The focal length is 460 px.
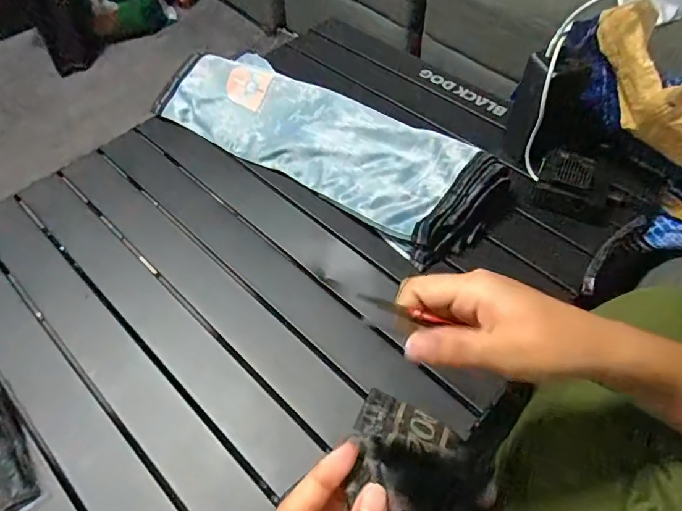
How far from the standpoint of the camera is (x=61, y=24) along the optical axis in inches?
55.35

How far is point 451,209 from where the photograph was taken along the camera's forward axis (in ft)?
1.63

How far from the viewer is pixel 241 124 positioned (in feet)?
2.12

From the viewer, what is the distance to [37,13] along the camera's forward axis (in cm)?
136.4

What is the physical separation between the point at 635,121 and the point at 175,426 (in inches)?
22.47

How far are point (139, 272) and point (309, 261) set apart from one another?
190 millimetres

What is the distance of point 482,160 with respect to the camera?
52.8 cm

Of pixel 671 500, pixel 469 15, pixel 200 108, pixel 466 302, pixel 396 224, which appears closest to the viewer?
pixel 466 302

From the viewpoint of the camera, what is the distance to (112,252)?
1.729 feet

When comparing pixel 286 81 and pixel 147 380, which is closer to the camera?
pixel 147 380

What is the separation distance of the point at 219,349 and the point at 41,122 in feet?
4.57

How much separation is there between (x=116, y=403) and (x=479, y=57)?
1001 millimetres

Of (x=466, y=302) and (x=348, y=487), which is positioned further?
(x=466, y=302)

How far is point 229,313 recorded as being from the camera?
0.48 m

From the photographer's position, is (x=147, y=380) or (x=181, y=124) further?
(x=181, y=124)

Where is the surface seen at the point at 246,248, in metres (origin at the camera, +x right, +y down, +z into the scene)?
(-0.111, -0.008, 0.536)

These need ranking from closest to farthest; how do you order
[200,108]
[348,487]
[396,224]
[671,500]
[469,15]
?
[348,487] → [671,500] → [396,224] → [200,108] → [469,15]

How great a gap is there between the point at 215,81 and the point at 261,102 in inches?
2.97

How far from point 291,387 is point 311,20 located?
49.27 inches

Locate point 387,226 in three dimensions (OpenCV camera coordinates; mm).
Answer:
(53, -33, 519)

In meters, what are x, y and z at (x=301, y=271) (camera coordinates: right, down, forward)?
(-0.044, 0.018, 0.511)

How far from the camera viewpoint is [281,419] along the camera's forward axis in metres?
0.42

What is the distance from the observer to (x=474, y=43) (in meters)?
1.02
